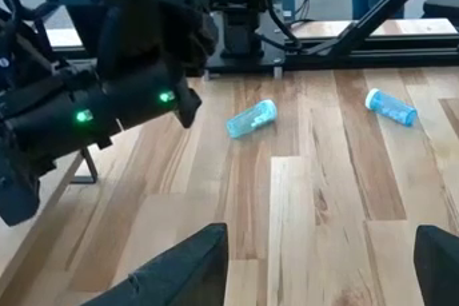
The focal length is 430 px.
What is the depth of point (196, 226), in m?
0.411
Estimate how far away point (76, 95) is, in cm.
28.2
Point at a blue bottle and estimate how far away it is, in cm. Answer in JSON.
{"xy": [259, 114], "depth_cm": 52.2}
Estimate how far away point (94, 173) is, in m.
0.461
